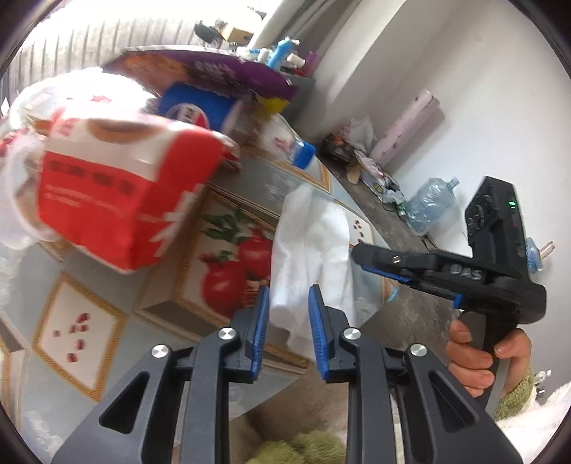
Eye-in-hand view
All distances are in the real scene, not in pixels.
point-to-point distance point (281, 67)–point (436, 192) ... 1166 millimetres
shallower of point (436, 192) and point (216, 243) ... Point (216, 243)
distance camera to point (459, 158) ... 1111 millimetres
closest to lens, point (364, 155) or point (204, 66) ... Point (204, 66)
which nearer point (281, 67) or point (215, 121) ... Point (215, 121)
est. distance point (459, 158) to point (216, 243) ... 1701 millimetres
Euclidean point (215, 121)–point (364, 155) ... 1450 millimetres
